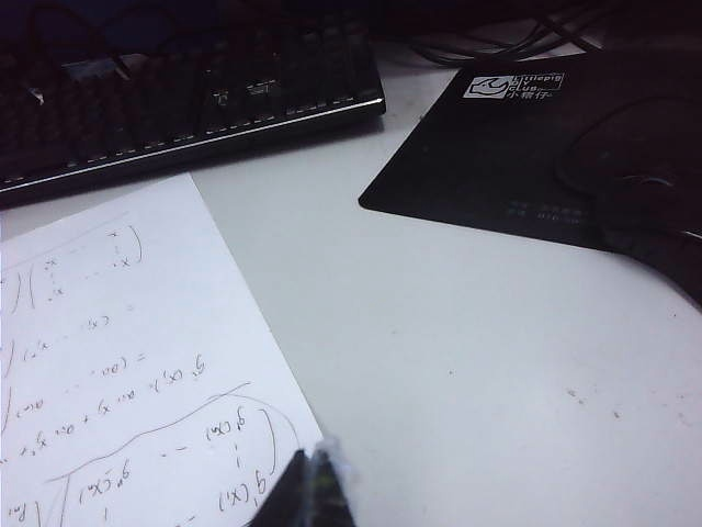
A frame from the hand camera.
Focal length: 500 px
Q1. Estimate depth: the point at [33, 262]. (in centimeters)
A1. roughly 34.0 cm

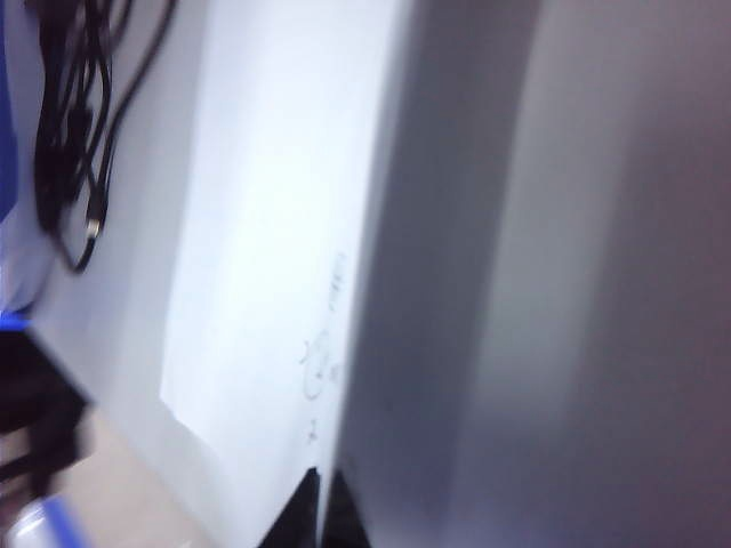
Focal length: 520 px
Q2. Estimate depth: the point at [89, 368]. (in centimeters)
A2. roughly 33.6 cm

